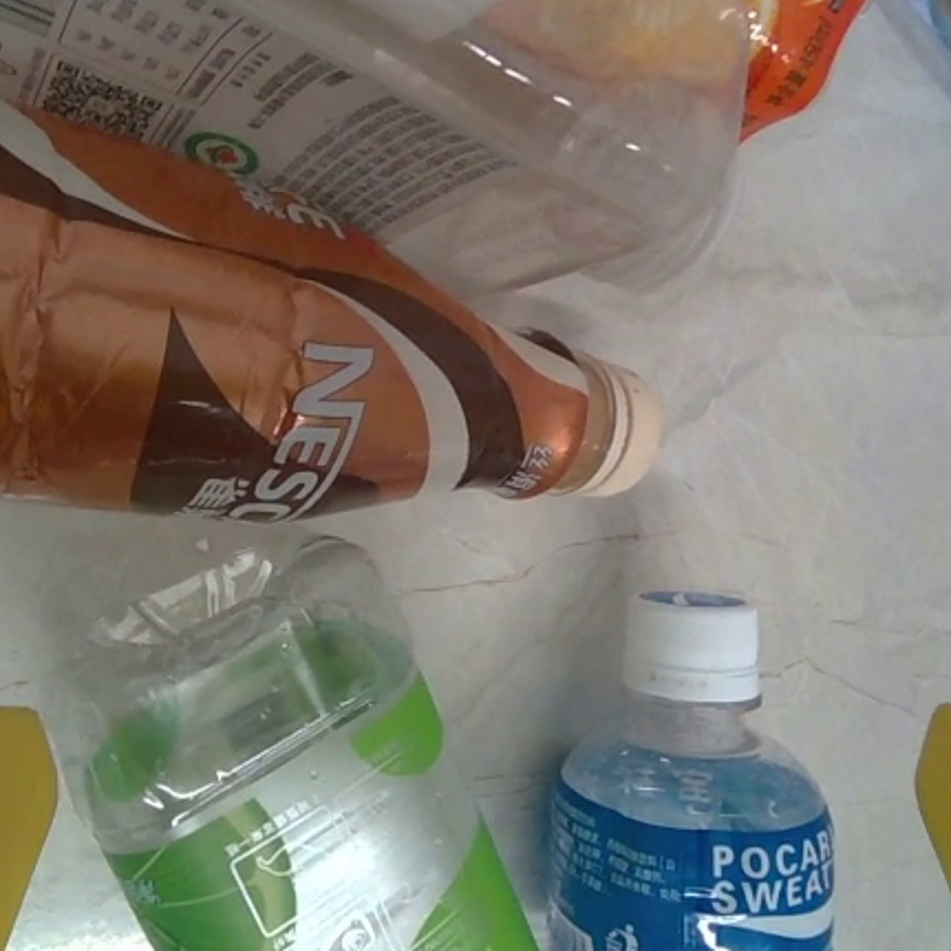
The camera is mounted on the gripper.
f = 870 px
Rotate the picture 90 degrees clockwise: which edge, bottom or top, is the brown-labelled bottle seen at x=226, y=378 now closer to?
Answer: top
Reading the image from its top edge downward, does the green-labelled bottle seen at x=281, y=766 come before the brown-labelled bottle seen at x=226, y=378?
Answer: no
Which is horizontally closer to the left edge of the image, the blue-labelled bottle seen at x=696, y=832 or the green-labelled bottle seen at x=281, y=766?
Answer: the green-labelled bottle
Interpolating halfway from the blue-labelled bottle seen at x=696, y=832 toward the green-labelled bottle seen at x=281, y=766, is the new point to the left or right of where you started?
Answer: left
